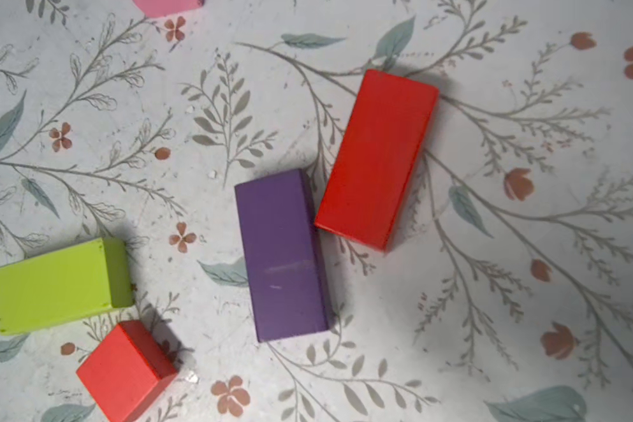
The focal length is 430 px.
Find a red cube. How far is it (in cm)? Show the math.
Location: (125, 373)
Opposite edges: (100, 343), (152, 403)
Size in the image = √((152 − 100)² + (403 − 343)²) = 79 px
True size ≈ 3.2 cm
Depth = focal length × true size ÷ size in the image = 430 × 3.2 ÷ 79 = 17.4 cm
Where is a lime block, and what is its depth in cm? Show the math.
Location: (62, 285)
Opposite edges: (52, 251), (71, 321)
Size in the image = √((71 − 52)² + (321 − 251)²) = 73 px
True size ≈ 3.0 cm
Depth = focal length × true size ÷ size in the image = 430 × 3.0 ÷ 73 = 17.7 cm
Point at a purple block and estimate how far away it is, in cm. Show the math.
Location: (283, 254)
Opposite edges: (245, 261), (321, 249)
Size in the image = √((321 − 245)² + (261 − 249)²) = 77 px
True size ≈ 3.1 cm
Depth = focal length × true size ÷ size in the image = 430 × 3.1 ÷ 77 = 17.3 cm
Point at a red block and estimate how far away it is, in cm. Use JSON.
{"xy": [375, 157], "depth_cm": 16.1}
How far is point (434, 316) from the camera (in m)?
0.166
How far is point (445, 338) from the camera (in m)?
0.165
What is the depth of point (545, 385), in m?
0.155
